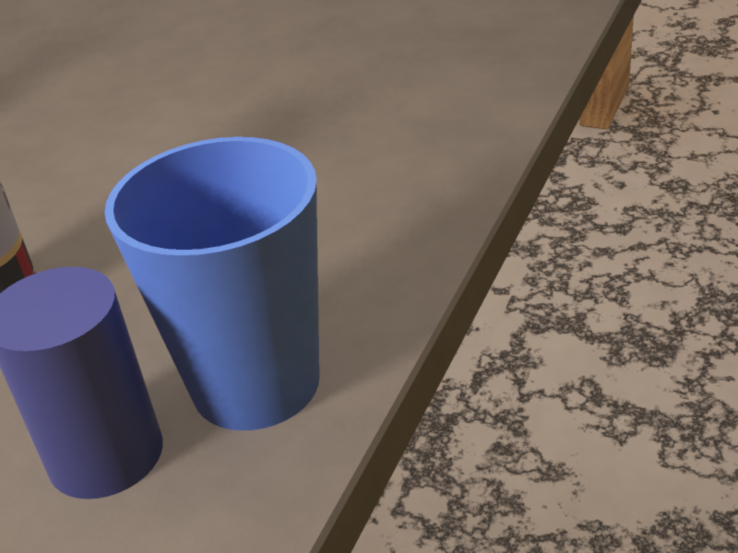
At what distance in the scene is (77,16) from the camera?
2.443ft

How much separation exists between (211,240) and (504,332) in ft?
3.489

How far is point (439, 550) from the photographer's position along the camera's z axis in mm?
1151

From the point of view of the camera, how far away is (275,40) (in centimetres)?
67.7

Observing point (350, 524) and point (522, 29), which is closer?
point (350, 524)

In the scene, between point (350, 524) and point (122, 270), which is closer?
point (350, 524)

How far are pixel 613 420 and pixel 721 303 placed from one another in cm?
28.4

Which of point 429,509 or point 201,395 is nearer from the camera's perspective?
point 201,395

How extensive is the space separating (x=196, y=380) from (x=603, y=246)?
1.263 m

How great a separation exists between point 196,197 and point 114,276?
0.359 feet

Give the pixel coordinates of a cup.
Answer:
(232,291)

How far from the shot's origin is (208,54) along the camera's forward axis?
2.194 ft

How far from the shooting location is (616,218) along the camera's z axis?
1618 millimetres

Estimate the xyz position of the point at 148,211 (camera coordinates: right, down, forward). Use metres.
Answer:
(-0.083, -0.024, 0.381)

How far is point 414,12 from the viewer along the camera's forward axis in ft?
2.261

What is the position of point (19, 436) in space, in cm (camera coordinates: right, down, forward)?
(-13.9, 6.4, 40.4)

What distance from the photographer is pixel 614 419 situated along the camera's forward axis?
1281mm

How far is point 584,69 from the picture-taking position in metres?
0.603
